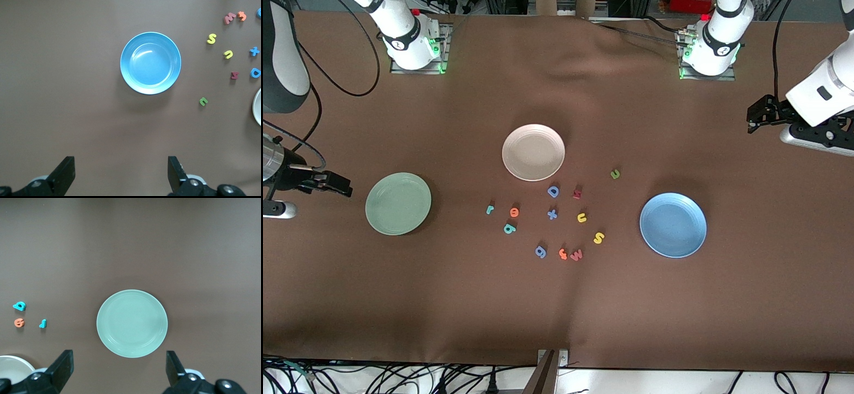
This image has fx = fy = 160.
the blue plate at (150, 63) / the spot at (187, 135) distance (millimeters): 297
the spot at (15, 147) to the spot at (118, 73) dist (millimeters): 469
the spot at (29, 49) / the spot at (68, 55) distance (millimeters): 129
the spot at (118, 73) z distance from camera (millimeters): 536
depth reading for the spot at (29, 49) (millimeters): 516
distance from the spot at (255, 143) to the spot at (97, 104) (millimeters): 608
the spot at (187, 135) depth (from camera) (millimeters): 582
